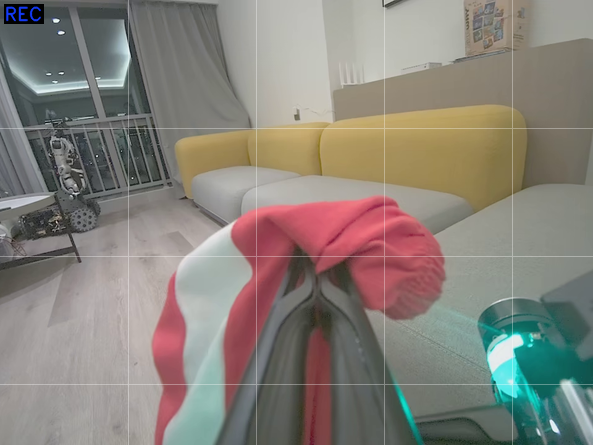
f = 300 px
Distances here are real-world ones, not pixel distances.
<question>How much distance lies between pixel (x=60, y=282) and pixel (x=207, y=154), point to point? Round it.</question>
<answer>1.6 meters</answer>
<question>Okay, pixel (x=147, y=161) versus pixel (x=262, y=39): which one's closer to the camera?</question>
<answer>Pixel (x=262, y=39)</answer>
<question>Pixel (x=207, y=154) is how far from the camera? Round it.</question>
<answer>3.0 meters</answer>
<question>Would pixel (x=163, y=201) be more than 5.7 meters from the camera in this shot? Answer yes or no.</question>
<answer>No</answer>
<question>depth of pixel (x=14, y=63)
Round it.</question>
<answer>3.0 meters</answer>
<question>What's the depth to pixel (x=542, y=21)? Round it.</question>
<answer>1.2 meters</answer>
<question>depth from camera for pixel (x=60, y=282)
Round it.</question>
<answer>1.8 meters</answer>
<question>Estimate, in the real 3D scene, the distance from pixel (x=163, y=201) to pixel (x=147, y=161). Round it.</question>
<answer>0.6 meters</answer>
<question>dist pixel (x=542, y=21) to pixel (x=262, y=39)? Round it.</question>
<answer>2.4 meters</answer>
